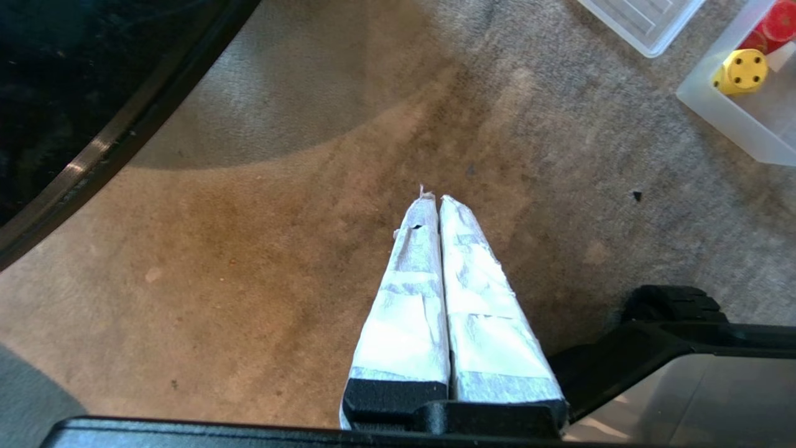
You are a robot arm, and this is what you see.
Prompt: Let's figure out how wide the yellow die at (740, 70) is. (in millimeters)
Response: About 54 millimeters.

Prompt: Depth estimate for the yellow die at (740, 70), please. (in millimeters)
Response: About 488 millimeters.

